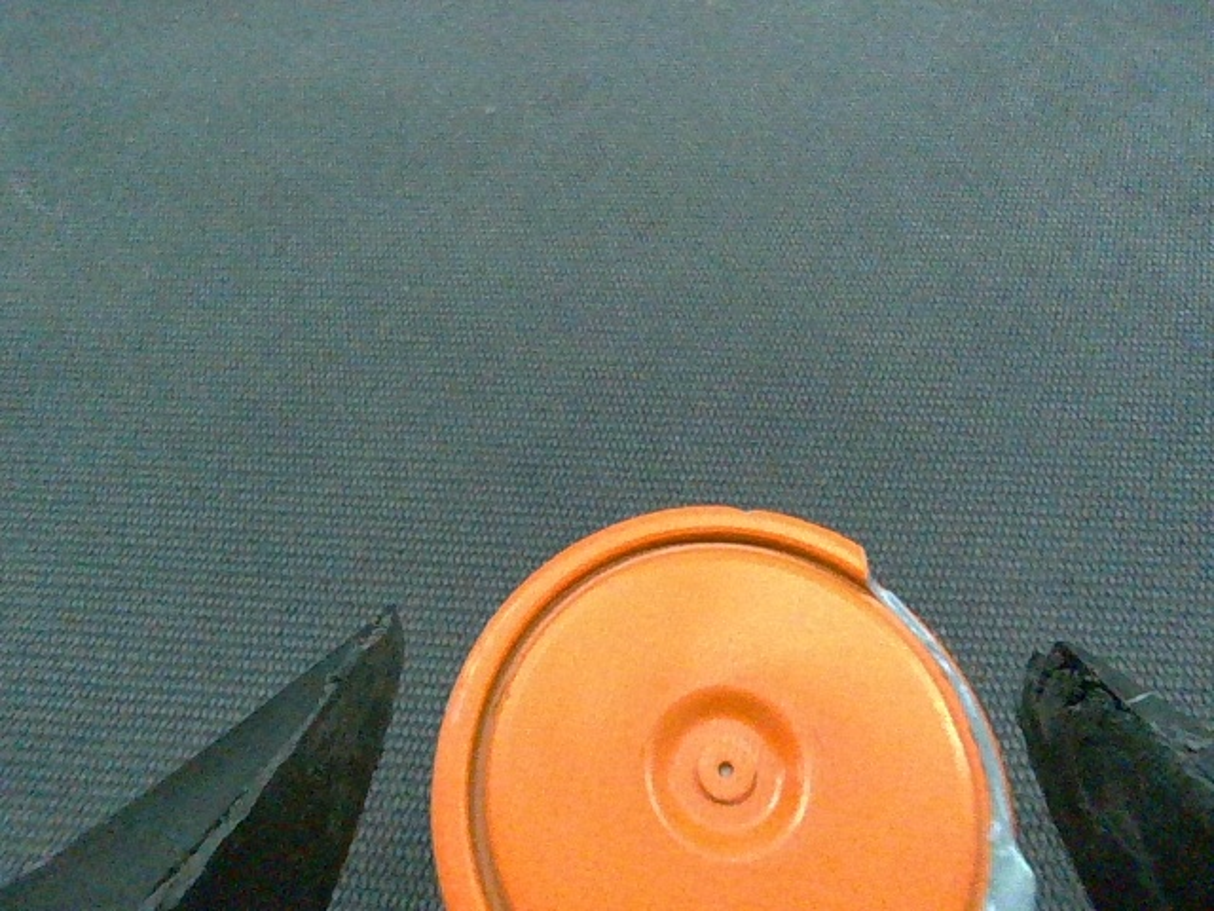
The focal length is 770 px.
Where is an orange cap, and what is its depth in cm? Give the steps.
Location: (697, 722)
Edge pixels: (448, 708), (964, 708)
Size in the image = 964 - 448 = 516 px
True size ≈ 5.0 cm
Depth = focal length * true size / size in the image = 770 * 5.0 / 516 = 7.5 cm
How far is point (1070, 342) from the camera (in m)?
0.182
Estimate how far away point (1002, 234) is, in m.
0.204
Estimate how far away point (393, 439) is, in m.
0.172
